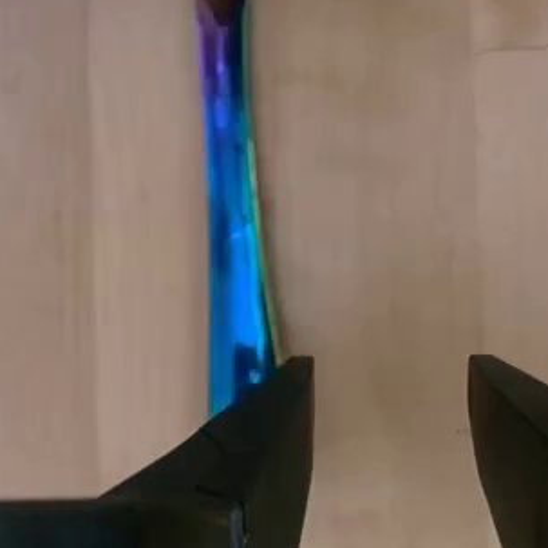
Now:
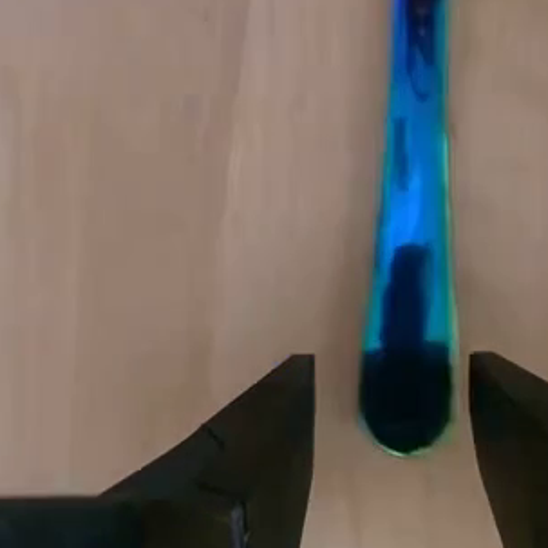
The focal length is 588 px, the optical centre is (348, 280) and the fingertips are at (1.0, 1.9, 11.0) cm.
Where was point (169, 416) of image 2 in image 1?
[72, 476]
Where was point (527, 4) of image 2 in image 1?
[325, 84]
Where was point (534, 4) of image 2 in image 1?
[332, 84]
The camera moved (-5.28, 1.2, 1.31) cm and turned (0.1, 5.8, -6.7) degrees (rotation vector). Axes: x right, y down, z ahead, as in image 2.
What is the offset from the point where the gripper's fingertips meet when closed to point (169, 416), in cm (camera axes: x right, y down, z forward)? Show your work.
Same point in image 1: (72, 476)
Lens distortion: small
With the camera's turn undone = (72, 476) rotated by (-0.1, -5.8, 6.7) degrees = (-27, 449)
Shift in x = -27 − 169 = -196 px
Pixels from centre = -27 − 348 = -375 px
Depth = (focal length × move right − pixels from centre × move ahead) / shift = (588 × (-5.28) − (-375) × 1.31) / (-196) = (-3104.64 − (-491.25)) / (-196) = -2613.39 / (-196) = 13.3 cm
Right of the camera = (x − centre x) × depth / focal length = (169 − 348) × 13.3 / 588 = -4.0 cm
Down from the camera = (y − centre y) × depth / focal length = (416 − 280) × 13.3 / 588 = 3.1 cm
Offset = (right, down, depth) − fingertips = (-4.0, 3.1, 13.3) − (1.0, 1.9, 11.0) = (-5.0, 1.2, 2.3) cm
Between the fingers? no
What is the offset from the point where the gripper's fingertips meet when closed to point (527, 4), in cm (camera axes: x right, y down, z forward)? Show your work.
Same point in image 1: (325, 84)
Lens distortion: small
With the camera's turn undone = (325, 84) rotated by (-0.1, -5.8, 6.7) degrees = (288, 79)
Shift in x = 288 − 527 = -239 px
Pixels from centre = 288 − 348 = -60 px
Depth = (focal length × move right − pixels from centre × move ahead) / shift = (588 × (-5.28) − (-60) × 1.31) / (-239) = (-3104.64 − (-78.6)) / (-239) = -3026.04 / (-239) = 12.7 cm
Right of the camera = (x − centre x) × depth / focal length = (527 − 348) × 12.7 / 588 = 3.9 cm
Down from the camera = (y − centre y) × depth / focal length = (4 − 280) × 12.7 / 588 = -6.0 cm
Offset = (right, down, depth) − fingertips = (3.9, -6.0, 12.7) − (1.0, 1.9, 11.0) = (2.9, -7.9, 1.7) cm
Between the fingers? no
